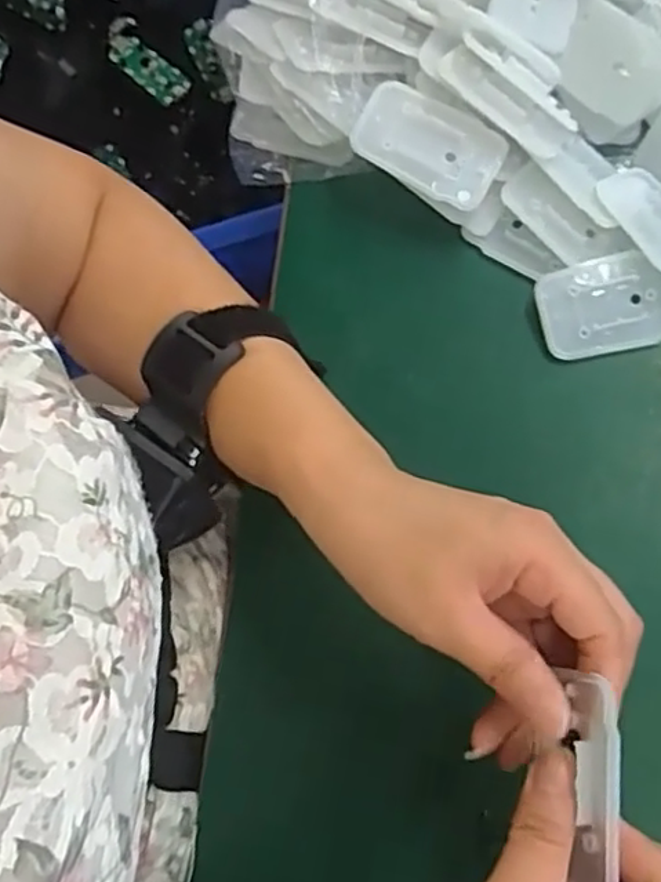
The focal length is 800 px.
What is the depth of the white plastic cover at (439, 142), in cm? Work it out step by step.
Edge pixels: (366, 103), (491, 187)
Actual size ≈ 7.1 cm
Size in pixels = √((491 − 366)² + (187 − 103)²) = 151 px
Distance from the camera = focal length × actual size / size in pixels = 800 × 7.1 / 151 = 37.6 cm
